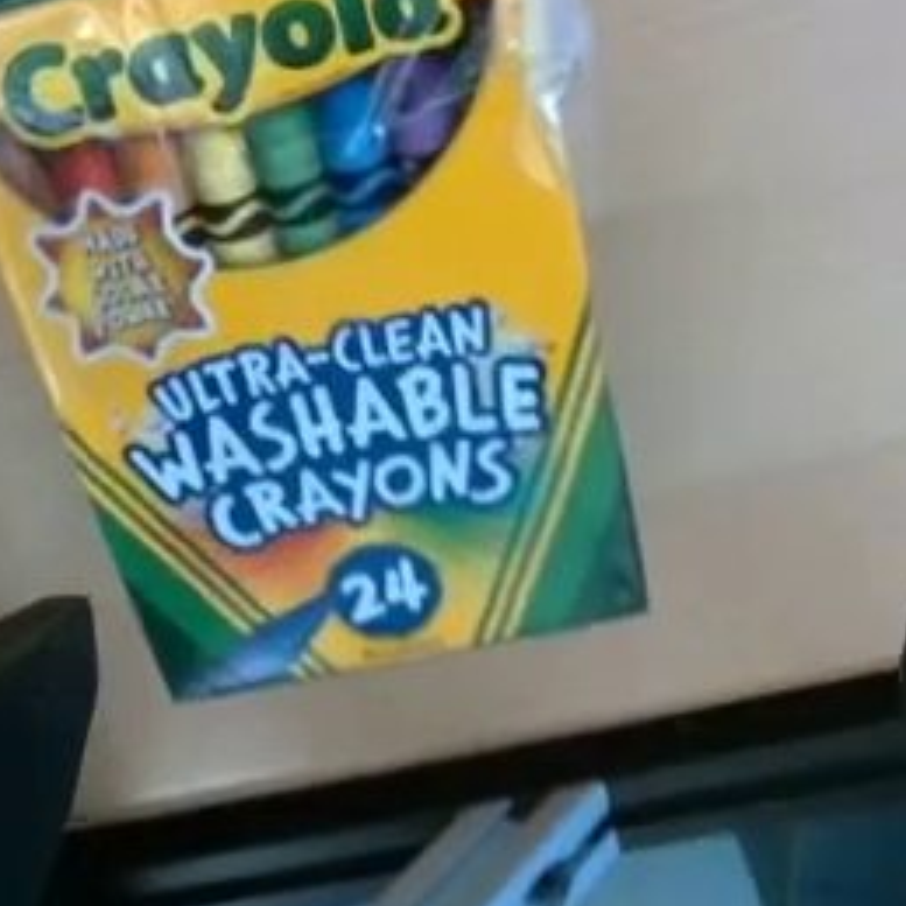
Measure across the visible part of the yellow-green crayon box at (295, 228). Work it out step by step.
True span ≈ 6.9 cm
Edge pixels: (4, 282), (569, 178)
Span in pixels = √((569 - 4)² + (282 - 178)²) = 574 px
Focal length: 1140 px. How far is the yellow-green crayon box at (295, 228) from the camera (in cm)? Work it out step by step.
Distance = focal length × true span / span in pixels = 1140 × 6.9 / 574 = 13.7 cm
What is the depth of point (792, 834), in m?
0.214
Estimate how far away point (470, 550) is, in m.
0.154
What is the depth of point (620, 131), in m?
0.156
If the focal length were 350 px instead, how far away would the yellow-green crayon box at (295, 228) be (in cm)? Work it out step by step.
Distance = focal length × true span / span in pixels = 350 × 6.9 / 574 = 4.2 cm
